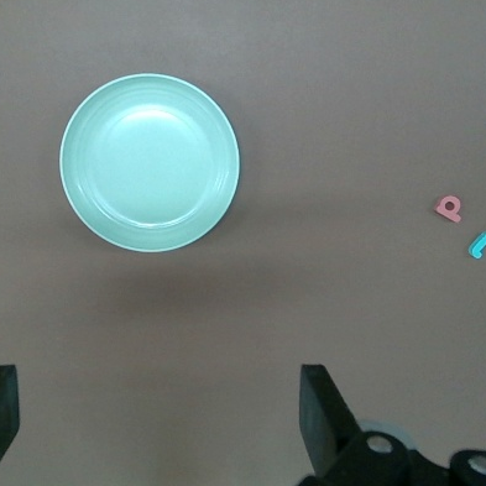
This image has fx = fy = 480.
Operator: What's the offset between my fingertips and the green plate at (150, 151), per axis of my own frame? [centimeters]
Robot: 3.6 cm to the left, 7.7 cm up and 38.9 cm forward in the gripper frame.
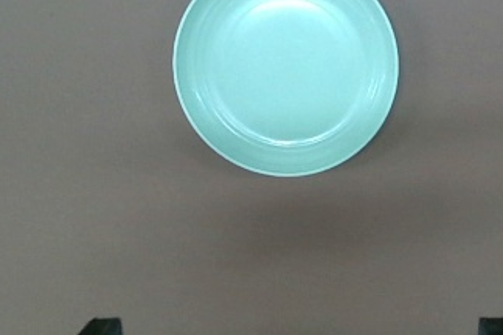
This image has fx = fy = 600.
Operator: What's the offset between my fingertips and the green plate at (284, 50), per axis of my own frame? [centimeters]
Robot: 4.0 cm to the left, 7.7 cm up and 38.8 cm forward in the gripper frame.
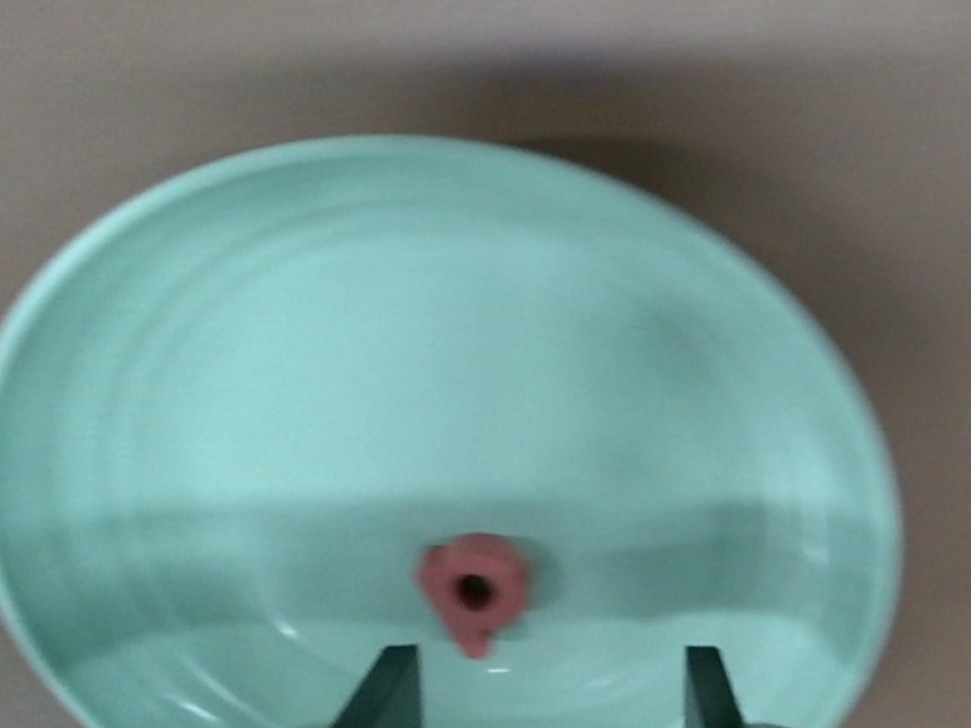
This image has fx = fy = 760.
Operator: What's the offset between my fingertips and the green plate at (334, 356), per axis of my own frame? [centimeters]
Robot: 4.7 cm to the left, 7.1 cm up and 0.4 cm forward in the gripper frame.
